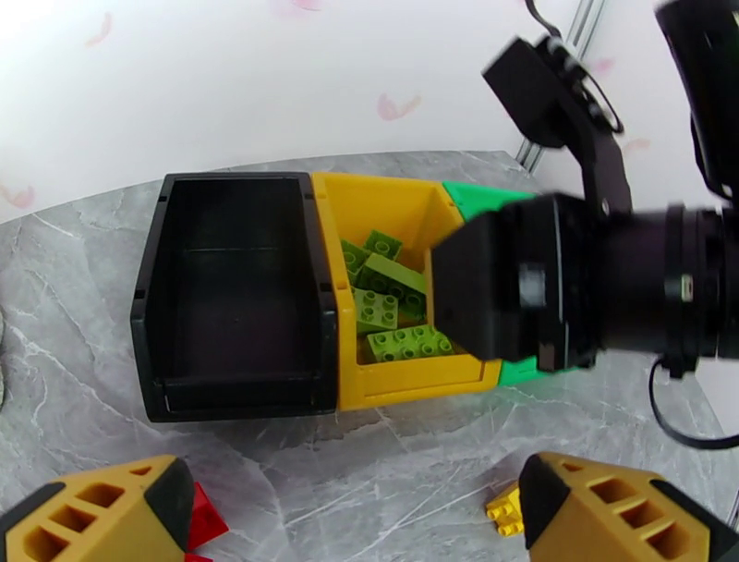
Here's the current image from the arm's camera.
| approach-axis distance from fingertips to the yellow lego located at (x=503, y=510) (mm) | 61 |
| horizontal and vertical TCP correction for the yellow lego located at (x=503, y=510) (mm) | 93 right / 140 down |
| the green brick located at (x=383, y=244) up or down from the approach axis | down |
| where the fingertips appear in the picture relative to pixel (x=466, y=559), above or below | above |
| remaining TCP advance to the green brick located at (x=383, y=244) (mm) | 268 |
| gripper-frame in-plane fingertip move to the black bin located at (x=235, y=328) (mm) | 95 left / 73 down |
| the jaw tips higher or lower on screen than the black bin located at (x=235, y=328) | lower |
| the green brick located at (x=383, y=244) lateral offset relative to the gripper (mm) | 22 right |
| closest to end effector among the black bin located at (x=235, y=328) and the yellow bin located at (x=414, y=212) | black bin |
